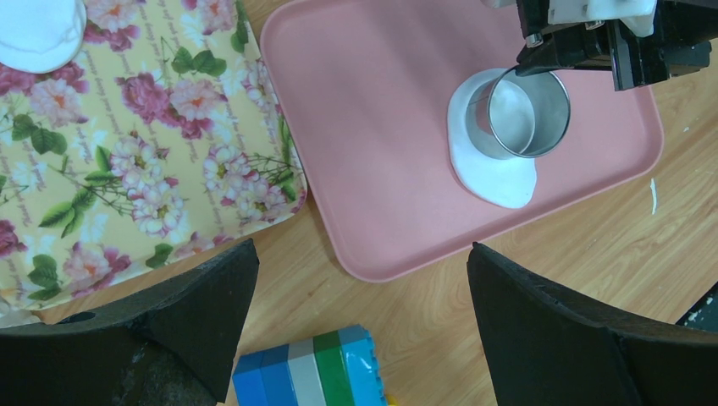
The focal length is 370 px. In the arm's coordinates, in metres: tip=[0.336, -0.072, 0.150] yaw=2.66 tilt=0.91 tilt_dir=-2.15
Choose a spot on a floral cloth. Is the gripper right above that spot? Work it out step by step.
Floral cloth: pixel (151, 168)
Spot straight below the gripper: (340, 229)
Offset right in the image: about -0.138 m
Offset up in the image: about 0.044 m
Image right, in the arm's axes = (cos(yaw), sin(yaw)) = (cos(2.66), sin(2.66)) = (-0.886, 0.463)
Image up, in the arm's axes = (-sin(yaw), cos(yaw)) = (-0.463, -0.886)
Move = offset right * image right + offset up * image up = -0.138 * (-0.886, 0.463) + 0.044 * (-0.463, -0.886) = (0.102, -0.103) m
New position = tip + move = (0.336, -0.072) + (0.102, -0.103) = (0.438, -0.175) m
Distance to move = sqrt(0.102^2 + (-0.103)^2) = 0.145 m
Lined up (within 0.02 m)? 0.145 >= 0.02, so no
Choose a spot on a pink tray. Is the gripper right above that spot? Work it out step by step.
Pink tray: pixel (370, 59)
Spot straight below the gripper: (340, 229)
Offset right in the image: about 0.022 m
Offset up in the image: about 0.135 m
Image right, in the arm's axes = (cos(yaw), sin(yaw)) = (cos(2.66), sin(2.66)) = (-0.886, 0.463)
Image up, in the arm's axes = (-sin(yaw), cos(yaw)) = (-0.463, -0.886)
Move = offset right * image right + offset up * image up = 0.022 * (-0.886, 0.463) + 0.135 * (-0.463, -0.886) = (-0.082, -0.109) m
New position = tip + move = (0.336, -0.072) + (-0.082, -0.109) = (0.254, -0.181) m
Distance to move = sqrt((-0.082)^2 + (-0.109)^2) = 0.136 m
Lined up (within 0.02 m)? 0.136 >= 0.02, so no
